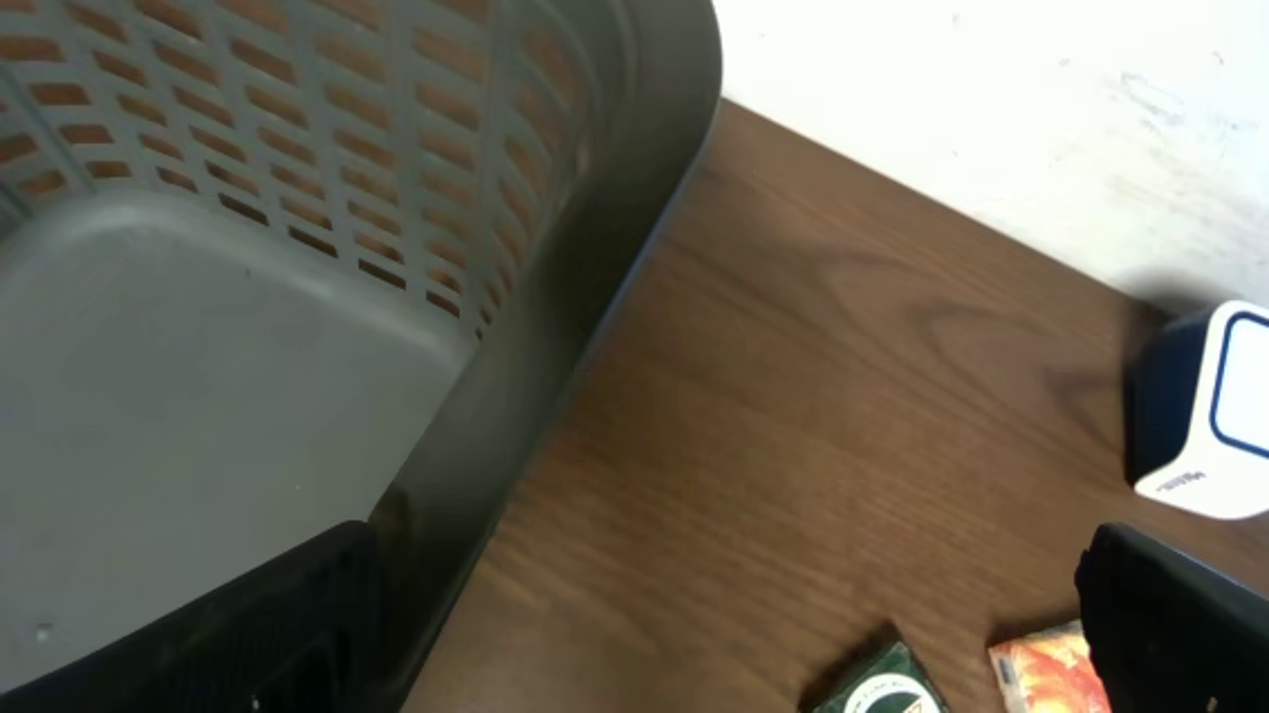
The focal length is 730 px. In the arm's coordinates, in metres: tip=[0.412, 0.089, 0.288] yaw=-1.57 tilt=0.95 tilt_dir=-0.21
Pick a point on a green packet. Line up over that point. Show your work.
Green packet: at (884, 676)
Where the gripper would land: (538, 643)
Offset right in the image ≈ 0.169 m
Offset up in the image ≈ -0.011 m
Image right, in the arm's axes = (cos(yaw), sin(yaw)) = (cos(-1.57), sin(-1.57)) = (0.001, -1.000)
Image up, in the arm's axes = (-sin(yaw), cos(yaw)) = (1.000, 0.001)
Move = offset right × image right + offset up × image up = 0.169 × (0.001, -1.000) + (-0.011) × (1.000, 0.001) = (-0.011, -0.169) m
New position = tip + move = (0.412, 0.089) + (-0.011, -0.169) = (0.401, -0.080) m
Distance to move = √((-0.011)² + (-0.169)²) = 0.169 m
Already lined up (within 0.02 m)? 0.169 ≥ 0.02, so no
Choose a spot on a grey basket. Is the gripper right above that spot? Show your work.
Grey basket: at (355, 108)
Where the gripper would land: (538, 643)
Offset right in the image ≈ -0.097 m
Offset up in the image ≈ 0.166 m
Image right, in the arm's axes = (cos(yaw), sin(yaw)) = (cos(-1.57), sin(-1.57)) = (0.001, -1.000)
Image up, in the arm's axes = (-sin(yaw), cos(yaw)) = (1.000, 0.001)
Move = offset right × image right + offset up × image up = -0.097 × (0.001, -1.000) + 0.166 × (1.000, 0.001) = (0.166, 0.097) m
New position = tip + move = (0.412, 0.089) + (0.166, 0.097) = (0.578, 0.186) m
Distance to move = √(0.166² + 0.097²) = 0.192 m
Lined up (within 0.02 m)? 0.192 ≥ 0.02, so no
